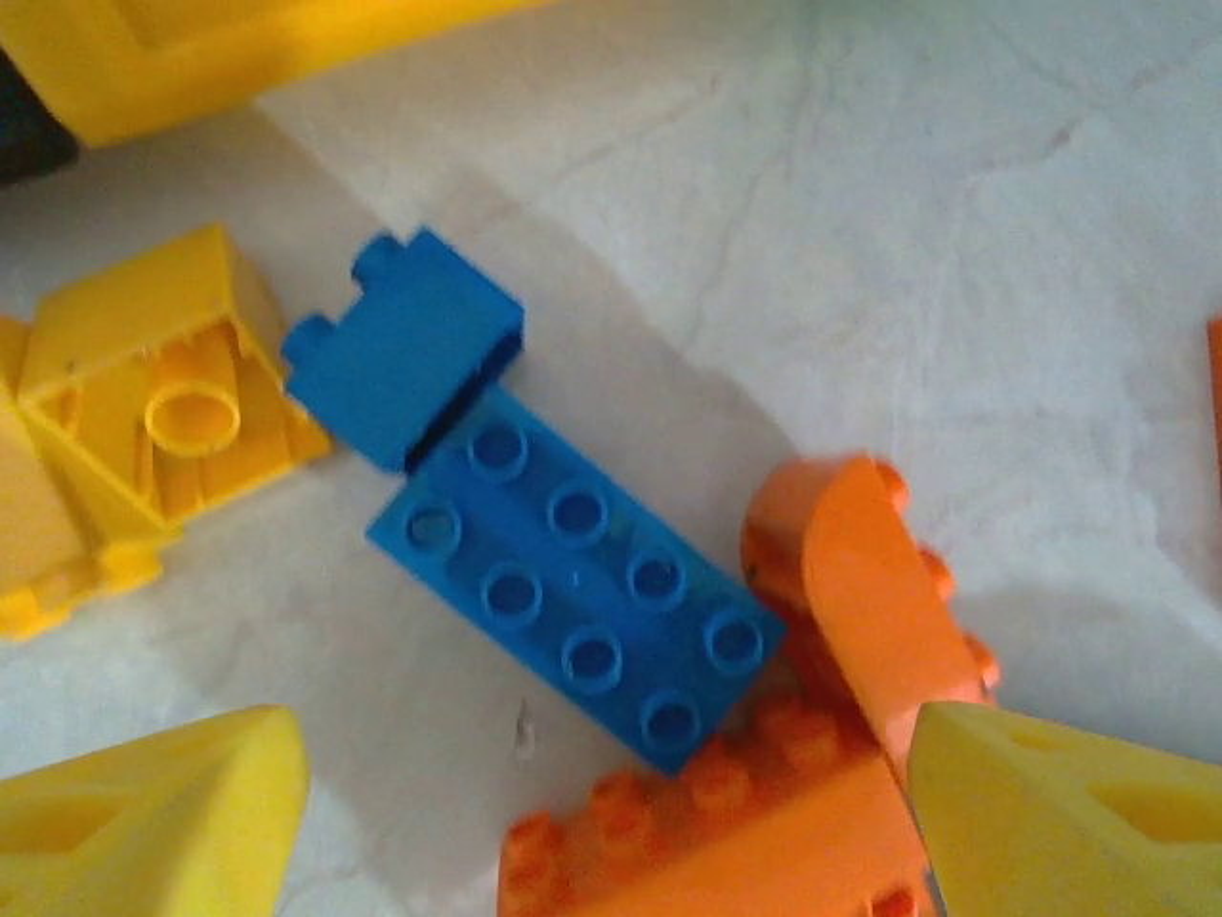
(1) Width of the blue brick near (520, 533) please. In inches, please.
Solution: approximately 1.2 inches
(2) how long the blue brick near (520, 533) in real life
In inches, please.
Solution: approximately 2.4 inches
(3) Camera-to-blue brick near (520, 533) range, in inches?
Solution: approximately 4.7 inches
